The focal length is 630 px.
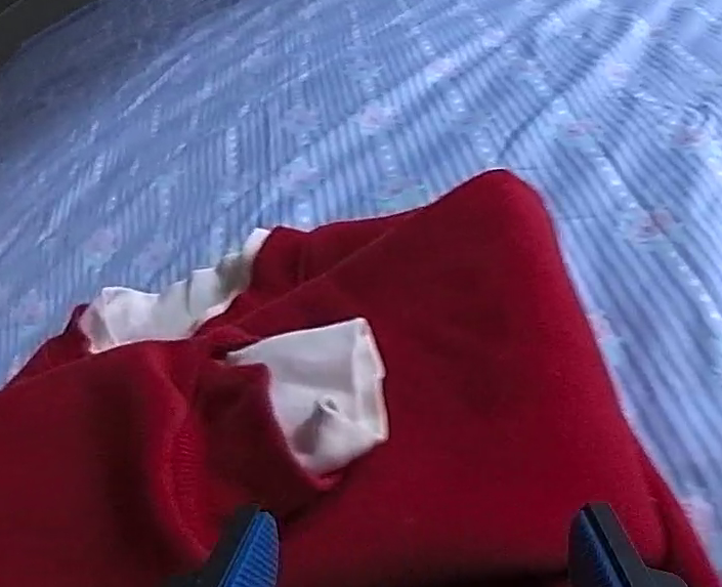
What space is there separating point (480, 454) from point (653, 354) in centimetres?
8.2

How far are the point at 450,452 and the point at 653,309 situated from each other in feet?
0.34

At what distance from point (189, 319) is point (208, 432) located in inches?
4.34

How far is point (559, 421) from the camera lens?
0.567 feet

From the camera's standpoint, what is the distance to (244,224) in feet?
1.13

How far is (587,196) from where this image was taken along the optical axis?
0.28 m

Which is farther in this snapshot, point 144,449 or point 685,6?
point 685,6

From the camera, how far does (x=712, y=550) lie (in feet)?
0.51

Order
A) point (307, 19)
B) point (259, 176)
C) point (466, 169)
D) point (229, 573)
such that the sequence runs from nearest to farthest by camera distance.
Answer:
point (229, 573), point (466, 169), point (259, 176), point (307, 19)

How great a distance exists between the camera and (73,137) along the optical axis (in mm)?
664

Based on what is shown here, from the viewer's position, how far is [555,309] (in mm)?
197

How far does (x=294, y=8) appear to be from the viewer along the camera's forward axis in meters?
0.71

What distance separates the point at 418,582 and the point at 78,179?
0.50m

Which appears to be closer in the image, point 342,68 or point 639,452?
point 639,452

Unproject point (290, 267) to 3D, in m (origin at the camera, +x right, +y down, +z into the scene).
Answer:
(-0.031, -0.011, 0.278)

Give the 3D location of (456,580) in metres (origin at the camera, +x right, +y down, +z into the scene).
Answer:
(0.025, 0.078, 0.157)

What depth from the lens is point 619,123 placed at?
1.008 feet

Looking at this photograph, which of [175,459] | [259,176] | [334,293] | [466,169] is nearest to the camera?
[175,459]

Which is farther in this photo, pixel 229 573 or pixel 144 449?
pixel 144 449

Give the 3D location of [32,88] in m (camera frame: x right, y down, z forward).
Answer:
(-0.727, -0.457, 1.196)

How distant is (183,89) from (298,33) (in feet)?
0.43

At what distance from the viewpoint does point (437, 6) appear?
542 millimetres

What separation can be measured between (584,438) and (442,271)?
0.269 feet
